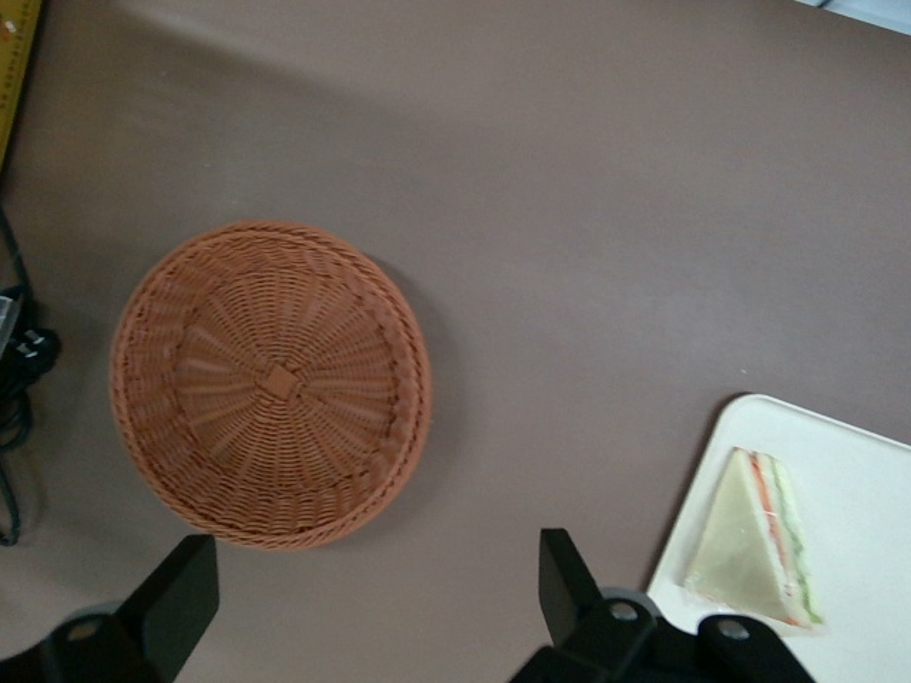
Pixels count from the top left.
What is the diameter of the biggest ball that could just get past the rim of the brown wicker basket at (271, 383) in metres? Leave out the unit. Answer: 0.28
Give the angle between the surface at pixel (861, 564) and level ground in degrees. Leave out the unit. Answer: 0
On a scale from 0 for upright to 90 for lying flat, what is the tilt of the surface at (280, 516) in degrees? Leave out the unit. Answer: 45
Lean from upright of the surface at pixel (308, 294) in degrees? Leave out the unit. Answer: 86
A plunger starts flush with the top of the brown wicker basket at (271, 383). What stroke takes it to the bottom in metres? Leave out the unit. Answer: 0.04
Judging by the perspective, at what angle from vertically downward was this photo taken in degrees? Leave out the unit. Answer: 6
